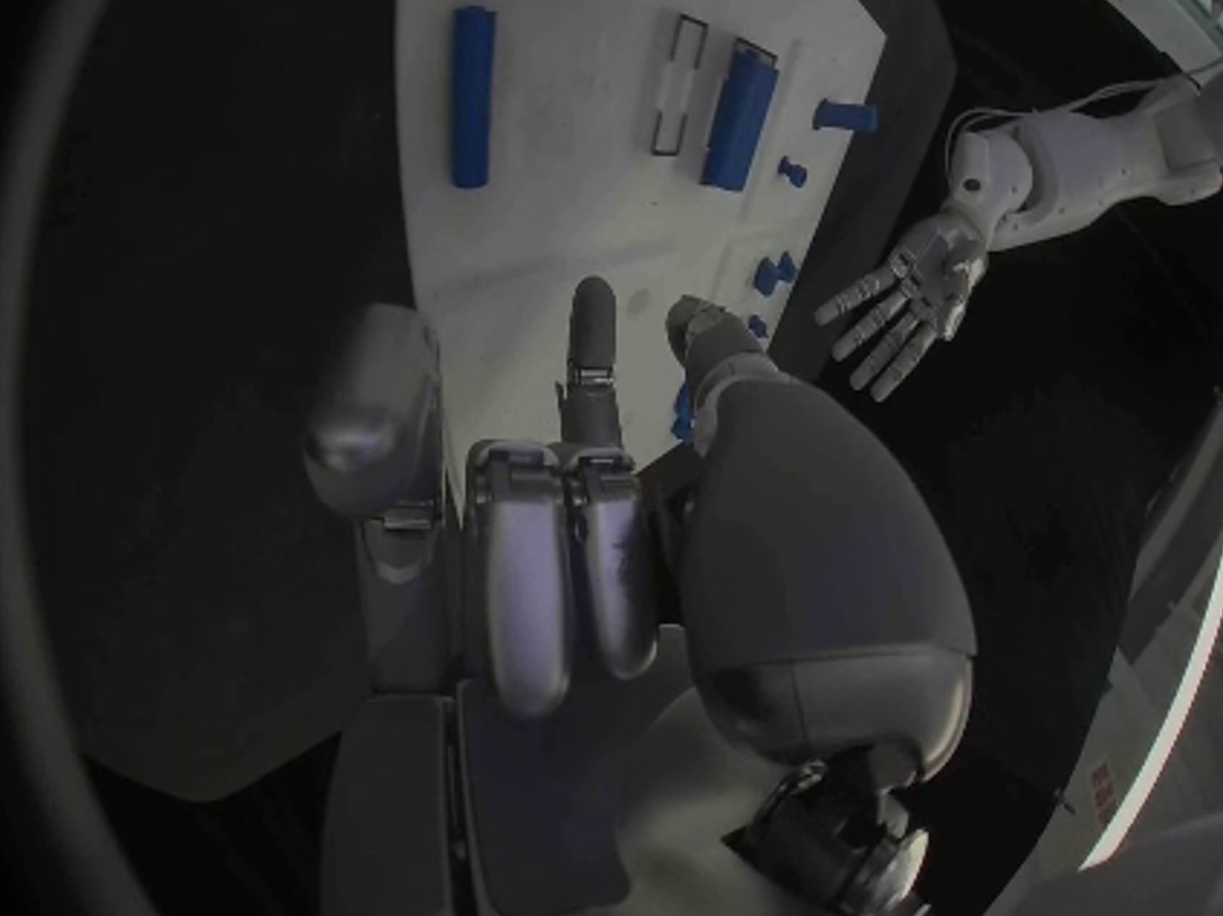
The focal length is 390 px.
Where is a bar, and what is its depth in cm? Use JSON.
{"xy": [469, 93], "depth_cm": 10.2}
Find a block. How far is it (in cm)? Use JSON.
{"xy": [738, 114], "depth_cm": 17.0}
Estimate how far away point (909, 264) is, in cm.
34.4
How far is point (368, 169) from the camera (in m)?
0.105
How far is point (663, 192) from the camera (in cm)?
20.8
